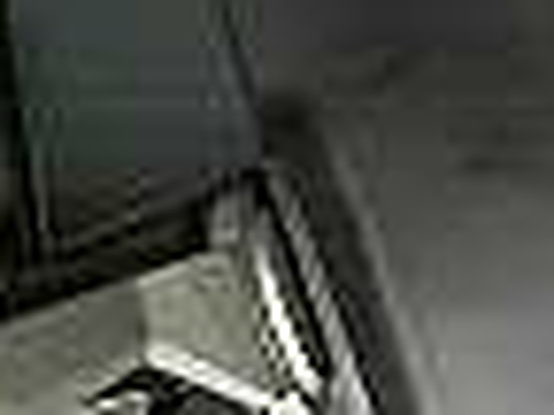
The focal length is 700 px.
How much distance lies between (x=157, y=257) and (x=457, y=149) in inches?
6.92

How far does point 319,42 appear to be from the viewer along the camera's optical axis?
426mm

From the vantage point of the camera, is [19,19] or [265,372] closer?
[265,372]

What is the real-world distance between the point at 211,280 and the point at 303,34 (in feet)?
0.619

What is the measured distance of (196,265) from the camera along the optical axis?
304 mm

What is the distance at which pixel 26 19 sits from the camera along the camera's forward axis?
0.508 m

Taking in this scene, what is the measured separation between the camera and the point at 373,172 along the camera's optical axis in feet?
1.339

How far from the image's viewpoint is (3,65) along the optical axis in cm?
50.3

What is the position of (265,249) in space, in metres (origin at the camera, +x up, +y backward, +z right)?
(-0.021, -0.348, -0.006)

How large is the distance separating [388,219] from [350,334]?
67 mm

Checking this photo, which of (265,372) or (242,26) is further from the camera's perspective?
(242,26)

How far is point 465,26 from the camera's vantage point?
408mm

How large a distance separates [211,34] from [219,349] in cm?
22.6

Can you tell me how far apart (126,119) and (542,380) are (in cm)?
28.7

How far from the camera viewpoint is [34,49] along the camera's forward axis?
0.503 meters

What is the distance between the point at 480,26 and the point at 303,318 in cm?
19.2

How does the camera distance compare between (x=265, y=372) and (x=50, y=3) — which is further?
(x=50, y=3)

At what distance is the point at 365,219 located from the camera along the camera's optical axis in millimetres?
405

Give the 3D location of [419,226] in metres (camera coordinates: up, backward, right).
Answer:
(-0.010, -0.400, 0.076)

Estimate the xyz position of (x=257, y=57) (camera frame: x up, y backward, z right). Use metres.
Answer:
(0.094, -0.434, -0.012)

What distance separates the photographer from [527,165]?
1.290 ft
